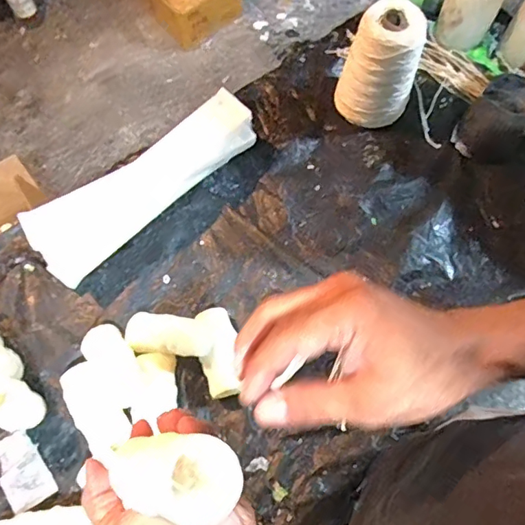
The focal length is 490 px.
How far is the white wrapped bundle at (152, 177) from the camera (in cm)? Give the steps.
Edge pixels: (42, 257), (238, 99)
Physical size ≈ 37.7 cm
Size in pixels = √((238 − 42)² + (257 − 99)²) = 252 px
Distance from the camera = focal length × physical size / size in pixels = 490 × 37.7 / 252 = 73.3 cm
